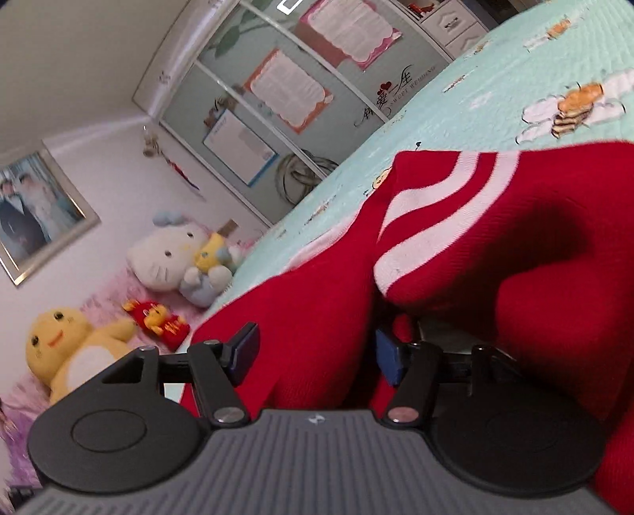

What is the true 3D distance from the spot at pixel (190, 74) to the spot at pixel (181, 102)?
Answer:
28 cm
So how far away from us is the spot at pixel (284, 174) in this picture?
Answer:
239 cm
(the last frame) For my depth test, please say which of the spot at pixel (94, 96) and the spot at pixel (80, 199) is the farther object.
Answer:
the spot at pixel (94, 96)
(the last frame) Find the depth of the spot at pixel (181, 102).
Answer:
220 cm
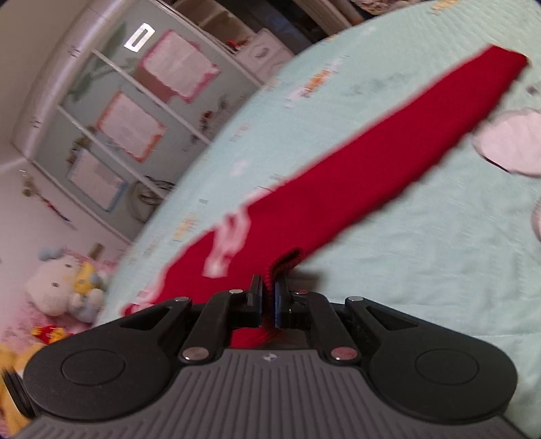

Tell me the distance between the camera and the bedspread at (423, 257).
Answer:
12 cm
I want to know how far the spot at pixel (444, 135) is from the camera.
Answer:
14 cm
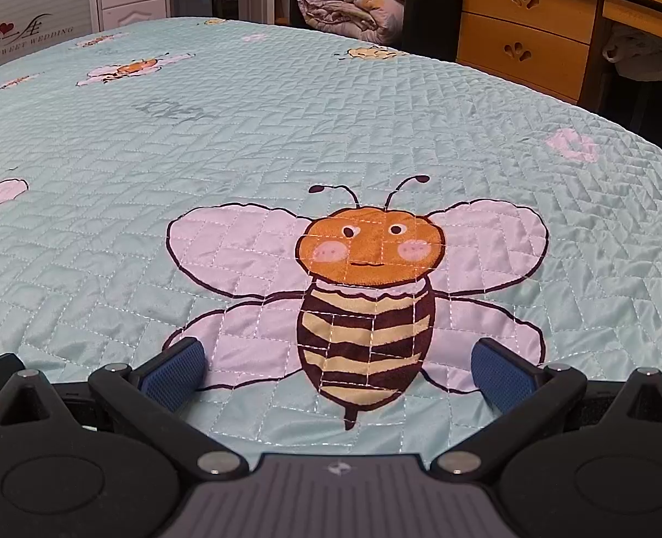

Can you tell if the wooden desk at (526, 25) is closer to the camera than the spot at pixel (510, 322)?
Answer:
no
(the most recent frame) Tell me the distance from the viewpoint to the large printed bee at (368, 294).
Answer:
16 cm
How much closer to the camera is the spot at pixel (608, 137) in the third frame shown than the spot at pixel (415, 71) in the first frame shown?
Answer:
140 cm
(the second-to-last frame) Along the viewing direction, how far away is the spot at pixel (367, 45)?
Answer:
43 cm
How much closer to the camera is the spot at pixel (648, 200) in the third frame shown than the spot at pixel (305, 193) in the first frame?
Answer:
222 cm
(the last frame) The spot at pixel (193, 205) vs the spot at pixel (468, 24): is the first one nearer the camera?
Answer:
yes
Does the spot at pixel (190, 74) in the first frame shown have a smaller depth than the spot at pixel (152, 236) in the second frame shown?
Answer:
no
